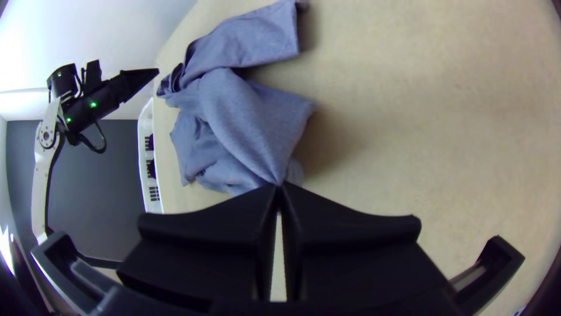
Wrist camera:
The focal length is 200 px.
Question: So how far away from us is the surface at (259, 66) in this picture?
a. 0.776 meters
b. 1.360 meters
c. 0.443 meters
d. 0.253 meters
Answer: d

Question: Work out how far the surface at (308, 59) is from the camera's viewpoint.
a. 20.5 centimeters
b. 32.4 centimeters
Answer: a

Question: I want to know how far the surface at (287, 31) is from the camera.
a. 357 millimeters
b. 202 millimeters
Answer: b

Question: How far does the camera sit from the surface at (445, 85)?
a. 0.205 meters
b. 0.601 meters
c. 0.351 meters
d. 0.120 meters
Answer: d

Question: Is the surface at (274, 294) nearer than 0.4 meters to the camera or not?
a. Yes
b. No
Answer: a

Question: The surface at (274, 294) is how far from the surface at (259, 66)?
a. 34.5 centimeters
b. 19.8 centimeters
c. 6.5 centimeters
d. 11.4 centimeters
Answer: a

